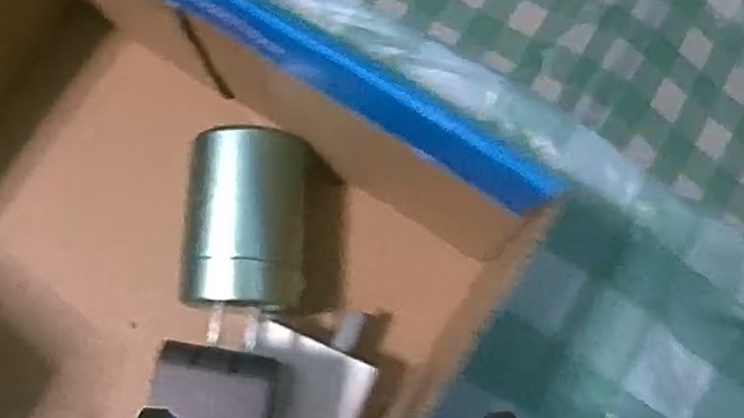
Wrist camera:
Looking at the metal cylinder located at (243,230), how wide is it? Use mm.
41 millimeters.
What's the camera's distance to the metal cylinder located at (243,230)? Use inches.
9.6 inches.
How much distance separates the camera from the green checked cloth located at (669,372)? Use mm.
263 millimeters.
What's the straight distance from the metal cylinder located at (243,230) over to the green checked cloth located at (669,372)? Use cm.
17.7 centimeters.
